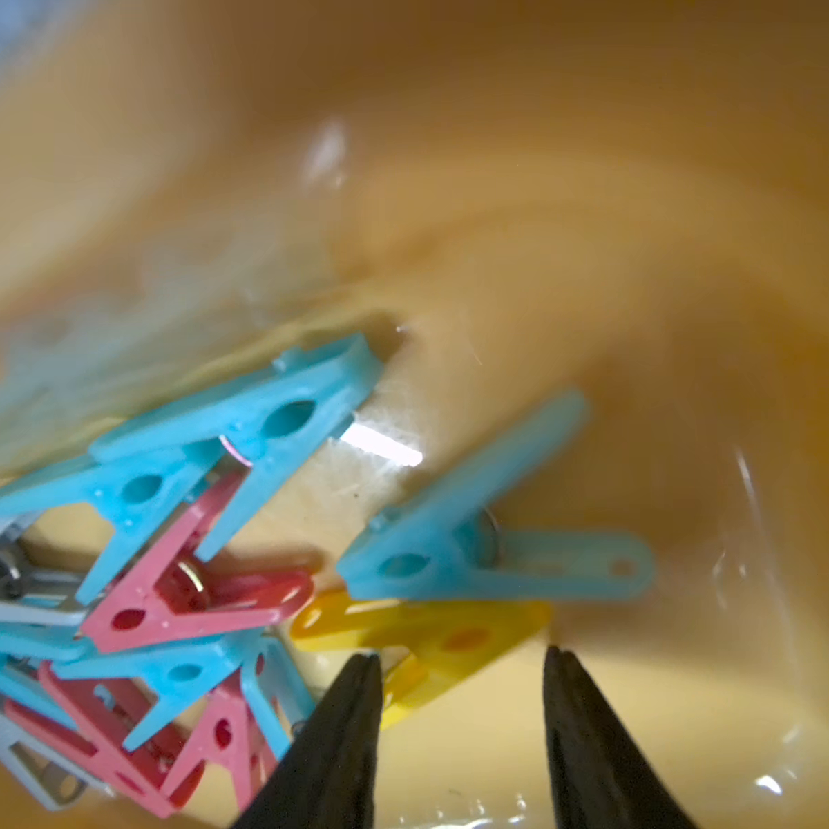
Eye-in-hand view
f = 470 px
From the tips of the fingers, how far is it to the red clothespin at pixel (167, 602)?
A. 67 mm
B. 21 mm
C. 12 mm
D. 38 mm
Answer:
A
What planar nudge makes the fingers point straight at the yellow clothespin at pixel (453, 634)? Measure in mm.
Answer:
left by 3 mm, up by 13 mm
